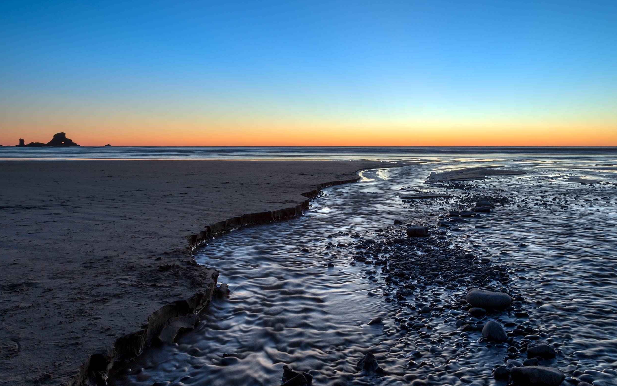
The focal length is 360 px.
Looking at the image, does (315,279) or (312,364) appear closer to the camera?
(312,364)

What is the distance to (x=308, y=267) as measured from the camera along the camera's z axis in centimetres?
636

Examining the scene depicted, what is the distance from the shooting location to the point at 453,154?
70.9 m

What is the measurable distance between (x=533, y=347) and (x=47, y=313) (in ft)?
16.7

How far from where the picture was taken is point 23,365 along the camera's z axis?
9.84 feet

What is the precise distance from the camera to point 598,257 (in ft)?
21.6

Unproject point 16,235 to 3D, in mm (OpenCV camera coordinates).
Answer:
(-5415, 786, 6762)

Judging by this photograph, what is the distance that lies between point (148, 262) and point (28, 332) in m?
2.08

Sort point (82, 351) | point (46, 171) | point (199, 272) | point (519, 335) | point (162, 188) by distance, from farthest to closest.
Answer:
point (46, 171) > point (162, 188) > point (199, 272) > point (519, 335) > point (82, 351)

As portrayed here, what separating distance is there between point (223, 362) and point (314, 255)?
3571 mm

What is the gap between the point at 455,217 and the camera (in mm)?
10376

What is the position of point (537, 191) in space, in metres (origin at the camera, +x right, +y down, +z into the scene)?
(10.50, -0.09, 16.08)

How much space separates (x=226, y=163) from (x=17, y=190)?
21680 millimetres

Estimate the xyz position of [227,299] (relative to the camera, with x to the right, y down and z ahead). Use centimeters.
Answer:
(-113, 150, 508)

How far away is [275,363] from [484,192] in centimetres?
1495

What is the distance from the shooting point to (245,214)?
9.16m

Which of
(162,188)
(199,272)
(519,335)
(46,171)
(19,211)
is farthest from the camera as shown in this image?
(46,171)

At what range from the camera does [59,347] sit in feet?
10.7

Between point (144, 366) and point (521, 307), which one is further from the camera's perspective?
point (521, 307)

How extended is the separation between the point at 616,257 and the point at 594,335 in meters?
3.60

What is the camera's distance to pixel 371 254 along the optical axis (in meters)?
7.10

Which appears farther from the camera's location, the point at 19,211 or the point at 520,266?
the point at 19,211

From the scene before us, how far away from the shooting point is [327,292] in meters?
5.35
